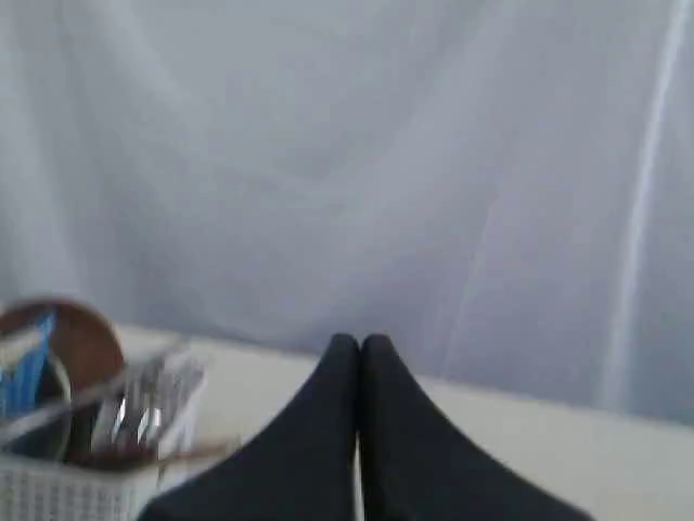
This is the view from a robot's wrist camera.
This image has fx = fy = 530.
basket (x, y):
[65, 482]
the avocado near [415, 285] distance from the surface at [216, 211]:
Not found
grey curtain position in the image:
[380, 163]
